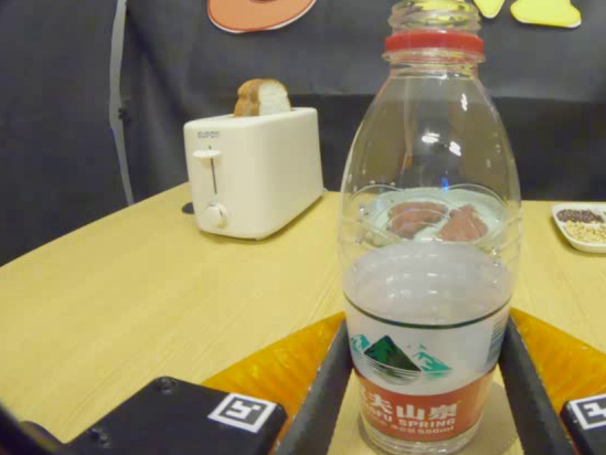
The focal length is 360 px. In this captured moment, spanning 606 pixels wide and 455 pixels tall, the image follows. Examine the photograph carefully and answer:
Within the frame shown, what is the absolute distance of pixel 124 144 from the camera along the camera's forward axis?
0.826m

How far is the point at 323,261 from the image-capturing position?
39.2 cm

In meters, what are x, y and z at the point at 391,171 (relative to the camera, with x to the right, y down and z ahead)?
(0.024, -0.018, 0.098)

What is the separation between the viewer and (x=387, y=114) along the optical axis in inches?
3.90

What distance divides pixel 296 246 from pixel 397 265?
336mm

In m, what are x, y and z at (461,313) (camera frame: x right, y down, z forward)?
(0.044, 0.030, 0.097)

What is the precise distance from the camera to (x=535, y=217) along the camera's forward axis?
16.48 inches

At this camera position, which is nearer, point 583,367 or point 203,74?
point 583,367

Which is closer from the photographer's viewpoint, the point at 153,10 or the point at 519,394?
the point at 519,394

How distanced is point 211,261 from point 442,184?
0.366 metres

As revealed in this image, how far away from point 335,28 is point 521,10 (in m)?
0.359

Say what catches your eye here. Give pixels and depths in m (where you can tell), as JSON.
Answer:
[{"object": "clear plastic bottle", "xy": [429, 232]}, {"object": "orange coaster", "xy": [264, 373], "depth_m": 0.111}, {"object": "wooden table", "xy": [126, 298], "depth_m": 0.354}, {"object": "white toaster", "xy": [253, 171], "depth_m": 0.415}]

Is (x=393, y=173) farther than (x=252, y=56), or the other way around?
(x=252, y=56)

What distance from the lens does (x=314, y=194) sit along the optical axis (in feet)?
1.817

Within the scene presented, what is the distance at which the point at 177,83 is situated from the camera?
2.383 ft

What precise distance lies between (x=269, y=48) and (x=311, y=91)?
0.465ft

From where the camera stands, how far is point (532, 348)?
10.0 centimetres

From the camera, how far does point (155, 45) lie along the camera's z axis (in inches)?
27.98
